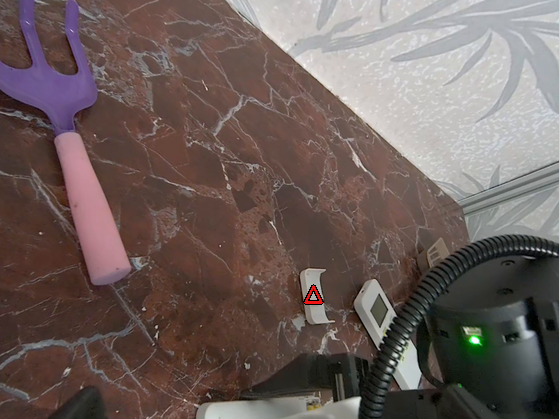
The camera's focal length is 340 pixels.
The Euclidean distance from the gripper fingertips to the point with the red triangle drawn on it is 28.0 cm.
